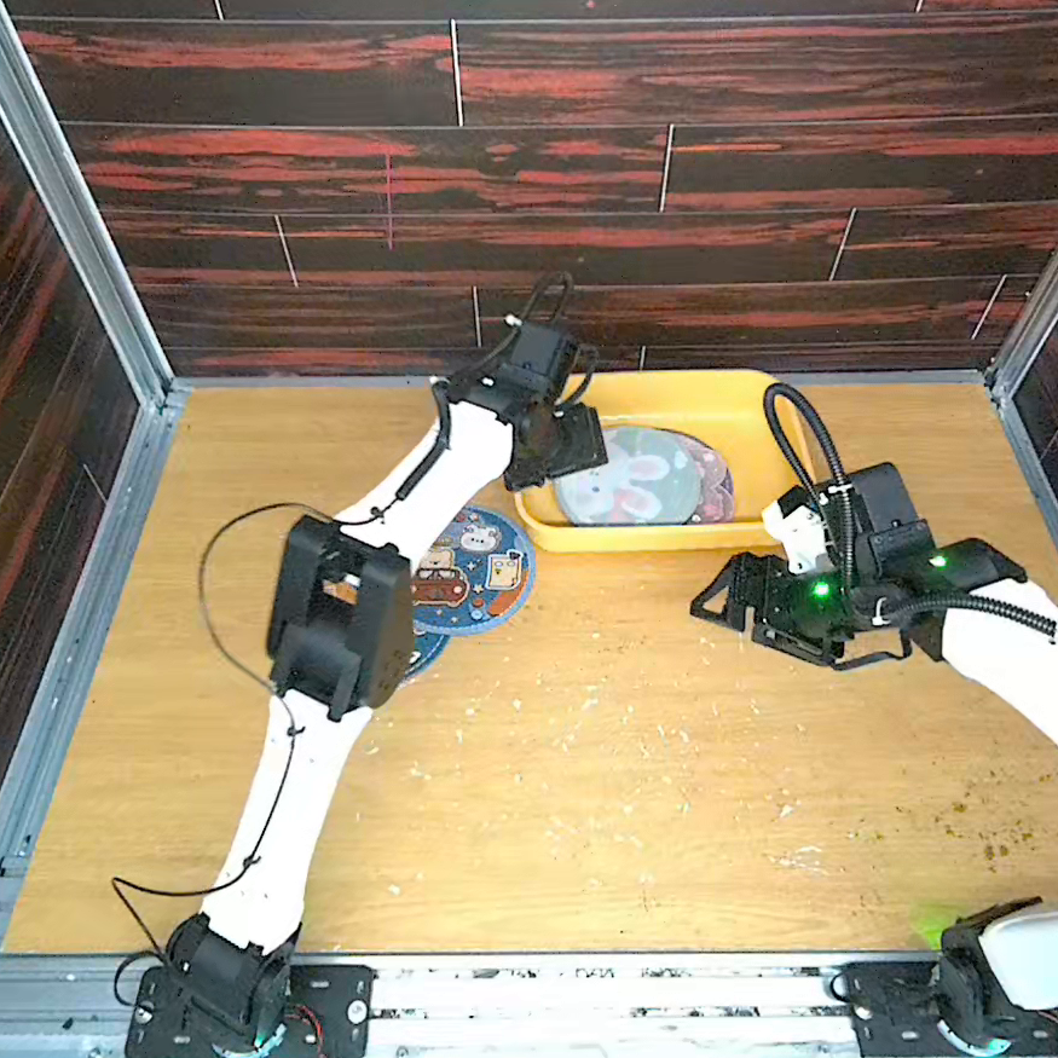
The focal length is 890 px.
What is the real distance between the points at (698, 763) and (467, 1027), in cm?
31.4
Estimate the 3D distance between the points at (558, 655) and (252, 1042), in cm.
44.4
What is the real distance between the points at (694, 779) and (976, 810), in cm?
27.1
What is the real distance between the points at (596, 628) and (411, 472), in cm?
39.2
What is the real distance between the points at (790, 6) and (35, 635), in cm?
102.0
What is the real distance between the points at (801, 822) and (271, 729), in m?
0.520
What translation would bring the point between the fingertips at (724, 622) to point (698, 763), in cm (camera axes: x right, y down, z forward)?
-1.7, 14.9, 4.4
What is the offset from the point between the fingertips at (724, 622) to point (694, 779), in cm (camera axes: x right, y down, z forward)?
-2.2, 16.2, 3.6
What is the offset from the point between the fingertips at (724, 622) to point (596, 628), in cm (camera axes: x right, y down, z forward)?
-11.2, 3.2, 14.4
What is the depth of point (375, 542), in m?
0.623
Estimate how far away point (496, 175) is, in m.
0.984
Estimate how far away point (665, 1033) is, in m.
0.742
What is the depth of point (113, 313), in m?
1.131
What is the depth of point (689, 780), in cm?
87.7
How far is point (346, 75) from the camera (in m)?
0.887
